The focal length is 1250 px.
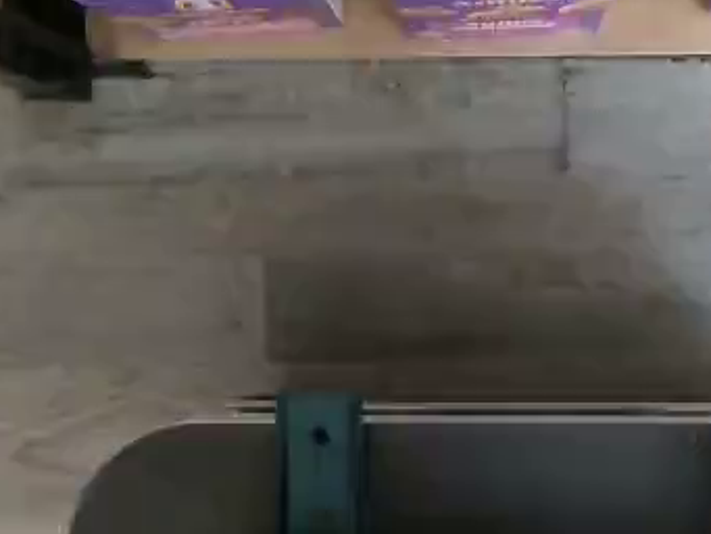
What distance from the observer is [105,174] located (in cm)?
101.7

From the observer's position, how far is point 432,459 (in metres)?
0.669

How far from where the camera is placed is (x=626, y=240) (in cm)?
97.1

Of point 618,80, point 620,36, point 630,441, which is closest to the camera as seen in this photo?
point 630,441

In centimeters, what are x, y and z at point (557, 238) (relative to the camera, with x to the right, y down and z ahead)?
(15.9, -2.2, 97.7)

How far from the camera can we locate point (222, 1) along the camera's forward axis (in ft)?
2.487

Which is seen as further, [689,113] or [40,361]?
[40,361]

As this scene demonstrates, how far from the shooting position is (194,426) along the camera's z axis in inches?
26.60

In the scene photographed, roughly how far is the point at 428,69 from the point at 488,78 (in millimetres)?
48

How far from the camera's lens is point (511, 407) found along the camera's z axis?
71.5cm

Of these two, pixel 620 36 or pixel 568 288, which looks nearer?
pixel 620 36

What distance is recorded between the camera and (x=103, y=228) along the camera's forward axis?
1018 mm

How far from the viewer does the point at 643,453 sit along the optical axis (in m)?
0.657

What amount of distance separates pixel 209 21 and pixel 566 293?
0.348 m

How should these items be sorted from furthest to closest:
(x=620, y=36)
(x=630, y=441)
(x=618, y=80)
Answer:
(x=618, y=80) > (x=620, y=36) > (x=630, y=441)

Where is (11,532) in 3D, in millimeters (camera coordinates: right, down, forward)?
(-271, 210, 1035)

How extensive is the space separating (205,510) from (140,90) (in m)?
0.439

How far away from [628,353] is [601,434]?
0.327 m

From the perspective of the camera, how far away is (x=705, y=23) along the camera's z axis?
89.6 centimetres

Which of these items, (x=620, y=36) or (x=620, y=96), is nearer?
(x=620, y=36)

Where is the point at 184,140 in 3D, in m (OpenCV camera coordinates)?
(-0.135, -0.100, 1.009)

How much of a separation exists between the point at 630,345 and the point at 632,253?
72 mm

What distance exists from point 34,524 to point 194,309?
0.212 m
